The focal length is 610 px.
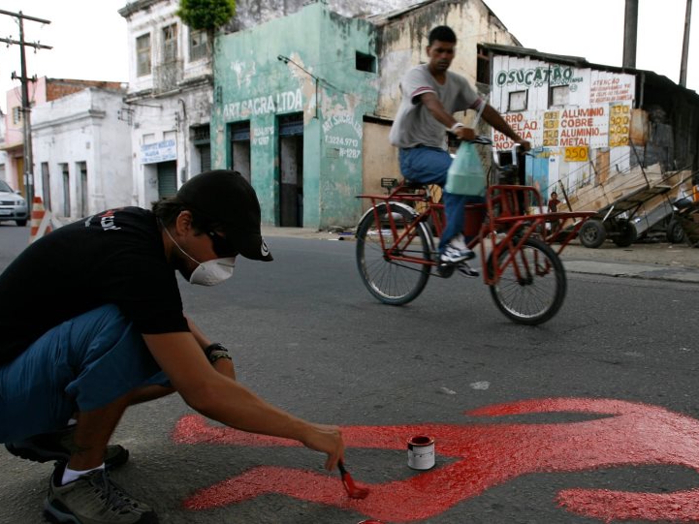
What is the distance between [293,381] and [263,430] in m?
1.43

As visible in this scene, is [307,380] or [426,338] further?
[426,338]

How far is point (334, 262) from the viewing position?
25.8ft

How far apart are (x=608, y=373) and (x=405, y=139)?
93.9 inches

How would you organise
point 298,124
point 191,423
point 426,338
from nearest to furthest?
point 191,423 < point 426,338 < point 298,124

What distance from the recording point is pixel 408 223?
16.2 feet

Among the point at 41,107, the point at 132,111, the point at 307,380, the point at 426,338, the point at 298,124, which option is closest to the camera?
the point at 307,380

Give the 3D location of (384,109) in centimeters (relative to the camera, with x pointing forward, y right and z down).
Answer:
(2097, 122, -528)

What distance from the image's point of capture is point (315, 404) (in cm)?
270

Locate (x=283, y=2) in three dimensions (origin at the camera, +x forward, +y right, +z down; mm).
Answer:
(23020, -2490, -9847)

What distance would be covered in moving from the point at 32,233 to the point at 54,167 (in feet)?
92.2

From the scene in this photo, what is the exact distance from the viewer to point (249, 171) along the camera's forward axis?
22.3 metres

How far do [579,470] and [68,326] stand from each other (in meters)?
1.65

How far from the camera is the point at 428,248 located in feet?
15.4

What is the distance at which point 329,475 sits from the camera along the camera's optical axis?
2.03 m

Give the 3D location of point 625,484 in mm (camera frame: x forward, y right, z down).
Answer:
(1875, 867, 700)

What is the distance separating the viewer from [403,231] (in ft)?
16.3

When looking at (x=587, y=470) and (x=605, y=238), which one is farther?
(x=605, y=238)

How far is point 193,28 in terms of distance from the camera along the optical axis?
2238cm

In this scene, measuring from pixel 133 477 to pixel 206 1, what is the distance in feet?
72.9

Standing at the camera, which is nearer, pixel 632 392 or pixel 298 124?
pixel 632 392

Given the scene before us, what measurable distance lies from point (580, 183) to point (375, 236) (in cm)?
1376

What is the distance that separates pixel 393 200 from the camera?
17.2 ft
